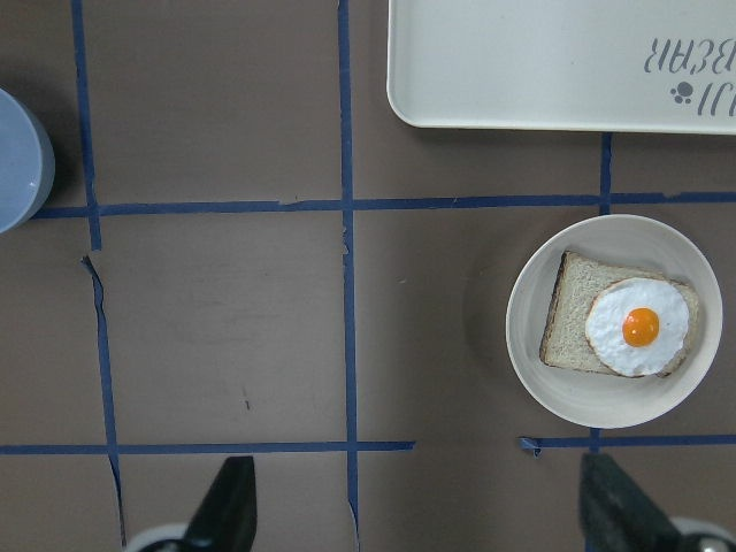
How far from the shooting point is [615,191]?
50.0 cm

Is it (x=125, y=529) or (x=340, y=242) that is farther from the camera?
(x=125, y=529)

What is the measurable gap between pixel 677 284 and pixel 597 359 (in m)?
0.101

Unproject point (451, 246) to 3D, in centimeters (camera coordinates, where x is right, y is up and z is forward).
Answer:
(7.5, 2.7, 50.7)

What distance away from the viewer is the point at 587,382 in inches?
20.43

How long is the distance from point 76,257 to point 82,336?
7.8 cm

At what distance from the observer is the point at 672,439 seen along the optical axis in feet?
1.742

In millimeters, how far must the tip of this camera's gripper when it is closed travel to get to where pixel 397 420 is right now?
379

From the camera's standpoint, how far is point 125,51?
0.486 m

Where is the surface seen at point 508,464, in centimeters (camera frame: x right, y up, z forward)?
(13.7, -19.0, 53.5)

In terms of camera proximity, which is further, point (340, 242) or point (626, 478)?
point (340, 242)

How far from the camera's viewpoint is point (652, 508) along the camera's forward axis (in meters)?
0.116

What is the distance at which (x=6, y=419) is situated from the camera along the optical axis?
53.3 centimetres

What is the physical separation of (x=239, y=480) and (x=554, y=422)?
1.514 ft

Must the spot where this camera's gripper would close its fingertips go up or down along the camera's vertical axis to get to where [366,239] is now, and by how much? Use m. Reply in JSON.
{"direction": "up", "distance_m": 0.092}

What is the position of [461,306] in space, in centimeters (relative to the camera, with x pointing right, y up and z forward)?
(8.6, -3.0, 51.4)

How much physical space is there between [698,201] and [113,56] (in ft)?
1.840

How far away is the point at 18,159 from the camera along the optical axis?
49.1 centimetres

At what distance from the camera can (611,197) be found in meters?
0.500

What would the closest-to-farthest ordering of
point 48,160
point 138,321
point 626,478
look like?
point 626,478 < point 48,160 < point 138,321

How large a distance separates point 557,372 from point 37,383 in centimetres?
51.4

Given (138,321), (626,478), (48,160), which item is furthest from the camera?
(138,321)

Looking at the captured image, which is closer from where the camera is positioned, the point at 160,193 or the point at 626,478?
the point at 626,478

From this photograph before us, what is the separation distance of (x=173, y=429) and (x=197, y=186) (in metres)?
0.242

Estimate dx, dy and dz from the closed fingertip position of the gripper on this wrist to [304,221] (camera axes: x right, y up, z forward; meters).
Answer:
(-0.077, 0.109, 0.344)

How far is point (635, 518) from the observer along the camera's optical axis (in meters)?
0.115

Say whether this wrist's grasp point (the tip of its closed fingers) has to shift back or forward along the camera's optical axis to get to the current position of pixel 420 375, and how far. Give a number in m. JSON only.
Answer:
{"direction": "forward", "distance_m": 0.363}
